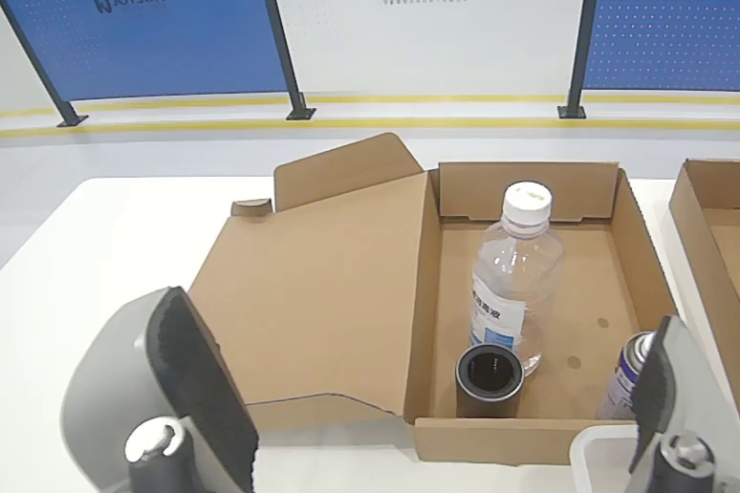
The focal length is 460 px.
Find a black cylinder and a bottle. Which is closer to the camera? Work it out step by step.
Black cylinder: at (489, 370), depth ≈ 35.0 cm
Bottle: at (518, 265), depth ≈ 31.2 cm
Depths: 31.2 < 35.0
Closer: bottle
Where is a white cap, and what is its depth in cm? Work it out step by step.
Pixel: (527, 202)
Edges: (525, 235), (529, 182)
Span in pixels = √((529 − 525)² + (235 − 182)²) = 53 px
True span ≈ 3.4 cm
Distance = focal length × true span ÷ span in pixels = 460 × 3.4 ÷ 53 = 29.5 cm
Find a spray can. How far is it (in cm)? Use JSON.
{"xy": [616, 405], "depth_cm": 34.0}
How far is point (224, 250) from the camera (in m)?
0.544
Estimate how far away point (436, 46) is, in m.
2.237
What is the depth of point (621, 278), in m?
0.482
